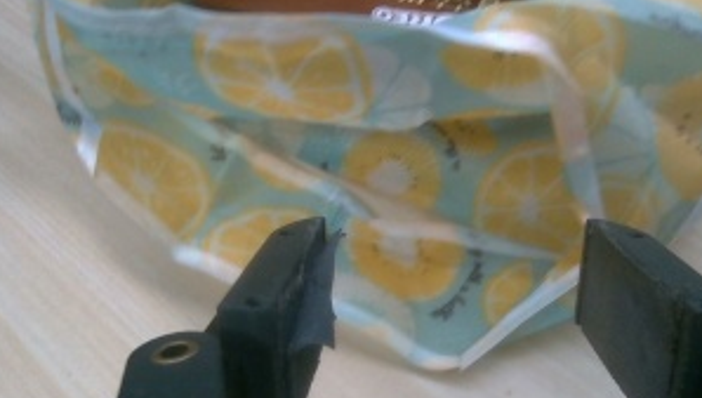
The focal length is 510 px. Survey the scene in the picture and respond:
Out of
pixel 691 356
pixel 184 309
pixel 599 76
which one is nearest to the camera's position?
pixel 691 356

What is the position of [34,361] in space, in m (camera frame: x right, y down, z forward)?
(-0.122, 0.064, 0.211)

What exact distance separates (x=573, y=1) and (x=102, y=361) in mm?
209

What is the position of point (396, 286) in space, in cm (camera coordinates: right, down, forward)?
(1.8, 3.4, 19.6)

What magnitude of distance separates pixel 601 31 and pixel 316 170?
109mm

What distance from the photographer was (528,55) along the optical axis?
0.140 m

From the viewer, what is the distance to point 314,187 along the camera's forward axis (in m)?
0.201

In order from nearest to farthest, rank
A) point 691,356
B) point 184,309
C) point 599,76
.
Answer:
point 691,356 → point 599,76 → point 184,309

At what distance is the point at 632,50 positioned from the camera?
0.142 metres

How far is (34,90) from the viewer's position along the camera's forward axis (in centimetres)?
30.1

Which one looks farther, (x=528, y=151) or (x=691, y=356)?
(x=528, y=151)

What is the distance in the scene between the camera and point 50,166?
10.54 inches

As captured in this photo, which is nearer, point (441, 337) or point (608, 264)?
point (608, 264)

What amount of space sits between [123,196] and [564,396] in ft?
0.607

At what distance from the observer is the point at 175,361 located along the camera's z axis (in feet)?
0.214

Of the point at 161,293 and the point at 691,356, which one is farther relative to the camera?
the point at 161,293

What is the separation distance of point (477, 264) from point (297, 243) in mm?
118

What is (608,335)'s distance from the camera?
84 mm

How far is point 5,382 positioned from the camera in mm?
208

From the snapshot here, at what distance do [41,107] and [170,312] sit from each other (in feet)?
0.505

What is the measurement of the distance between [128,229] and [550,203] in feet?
0.593

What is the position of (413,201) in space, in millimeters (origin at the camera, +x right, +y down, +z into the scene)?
(24, 1, 193)

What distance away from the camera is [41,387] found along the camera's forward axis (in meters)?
0.204
